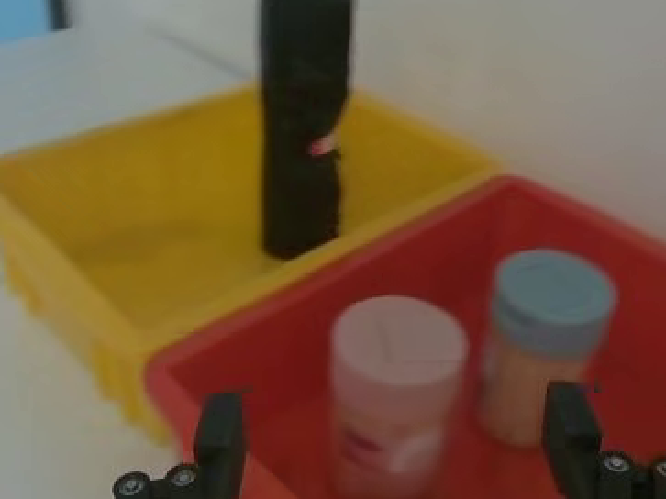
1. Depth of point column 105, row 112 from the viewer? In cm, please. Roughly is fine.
The camera is 59 cm from point column 105, row 112.
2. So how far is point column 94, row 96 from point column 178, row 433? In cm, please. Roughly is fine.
44 cm or so.
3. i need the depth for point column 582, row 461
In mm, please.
Maybe 149 mm.
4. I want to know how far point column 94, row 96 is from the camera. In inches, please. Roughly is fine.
Looks like 24 in.
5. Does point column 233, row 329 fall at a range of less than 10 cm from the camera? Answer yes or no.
no
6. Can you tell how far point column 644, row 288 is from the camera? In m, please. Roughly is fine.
Estimated at 0.36 m.
